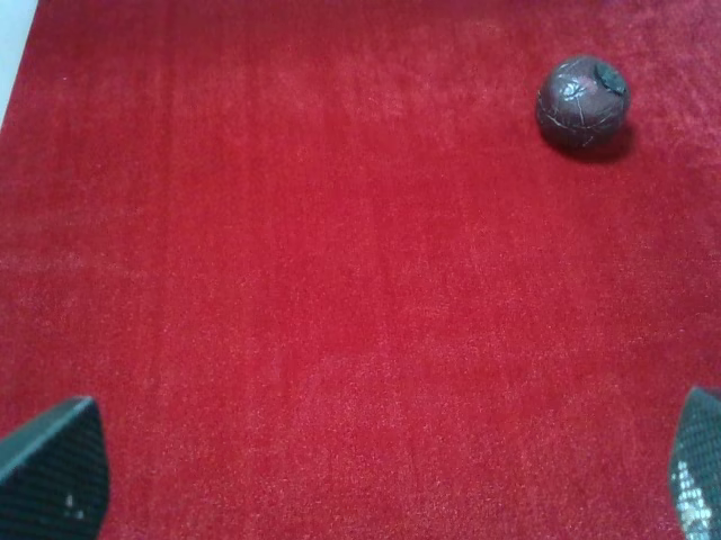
In the image from the wrist camera, what shift lines the gripper up on the dark ball?

That's 13.7cm right and 0.7cm up.

Robot self-check: advance 20cm in gripper direction; still short of the dark ball? Reply YES or NO.

YES

